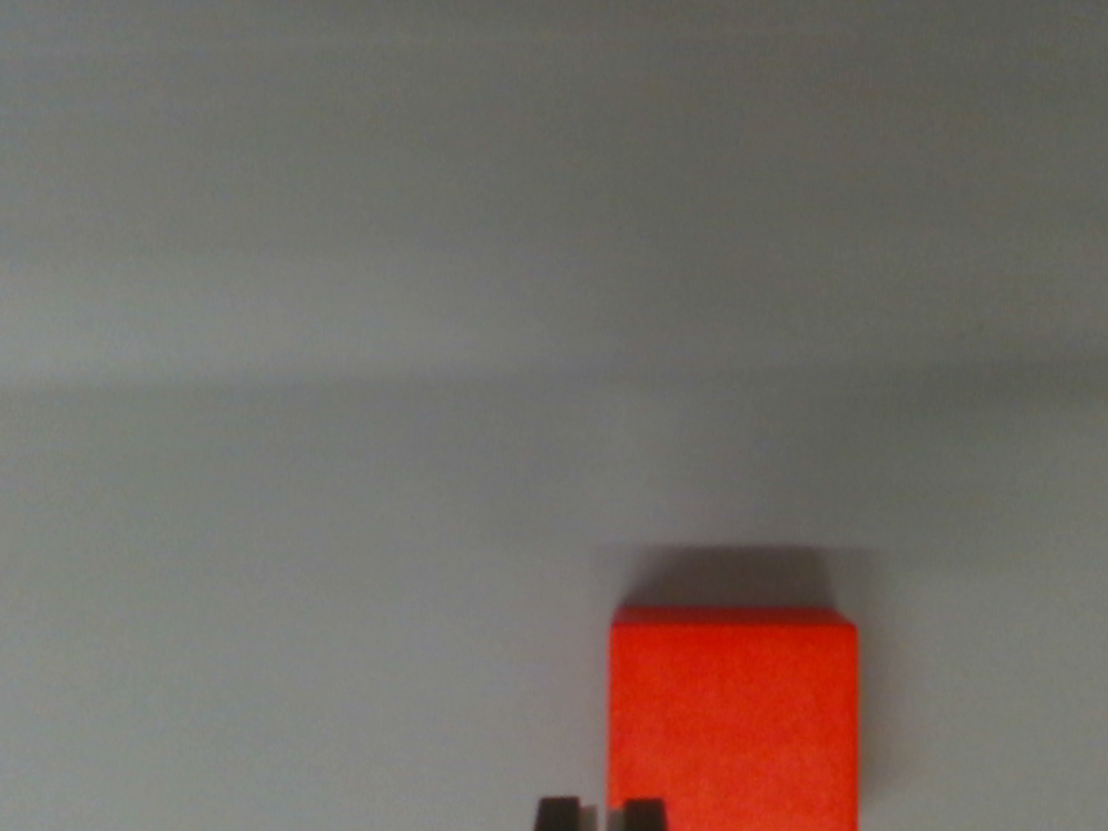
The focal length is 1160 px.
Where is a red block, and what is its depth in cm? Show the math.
Position in the image: (732, 698)
Edges: (610, 737), (857, 740)
Span in pixels = sqrt((857 - 610)^2 + (740 - 737)^2) = 247 px
Real span: about 4.4 cm
Depth = focal length * real span / span in pixels = 1160 * 4.4 / 247 = 20.7 cm
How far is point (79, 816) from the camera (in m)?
0.231
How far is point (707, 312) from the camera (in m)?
0.230
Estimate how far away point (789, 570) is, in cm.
22.9
